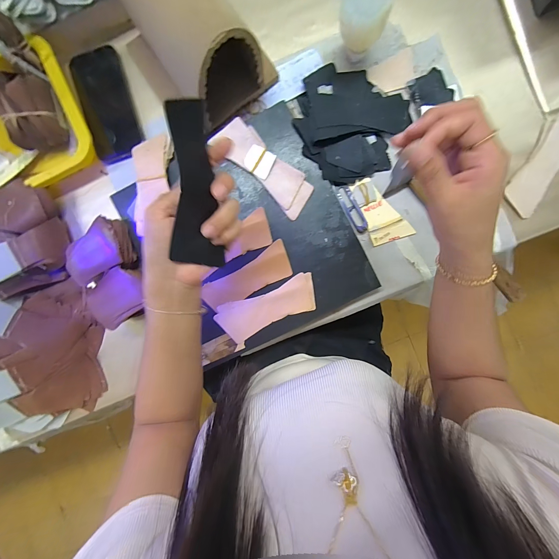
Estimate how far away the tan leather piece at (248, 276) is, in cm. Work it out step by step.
Opposite edges: (202, 300), (288, 256)
Real size: about 14.6 cm
Size in the image = sqrt((288 - 202)^2 + (300 - 256)^2) = 97 px
Focal length: about 270 px
Distance = focal length * real size / size in the image = 270 * 14.6 / 97 = 40.6 cm
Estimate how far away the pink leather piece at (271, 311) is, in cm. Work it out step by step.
Opposite edges: (216, 322), (313, 283)
Real size: about 15.7 cm
Size in the image = sqrt((313 - 216)^2 + (322 - 283)^2) = 105 px
Distance = focal length * real size / size in the image = 270 * 15.7 / 105 = 40.4 cm
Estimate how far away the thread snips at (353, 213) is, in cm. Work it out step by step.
Opposite edges: (340, 187), (363, 233)
Real size: about 7.8 cm
Size in the image = sqrt((363 - 340)^2 + (233 - 187)^2) = 51 px
Distance = focal length * real size / size in the image = 270 * 7.8 / 51 = 41.3 cm
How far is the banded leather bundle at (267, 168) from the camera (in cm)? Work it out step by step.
Opposite edges: (224, 127), (306, 204)
Real size: about 16.0 cm
Size in the image = sqrt((306 - 224)^2 + (204 - 127)^2) = 112 px
Distance = focal length * real size / size in the image = 270 * 16.0 / 112 = 38.6 cm
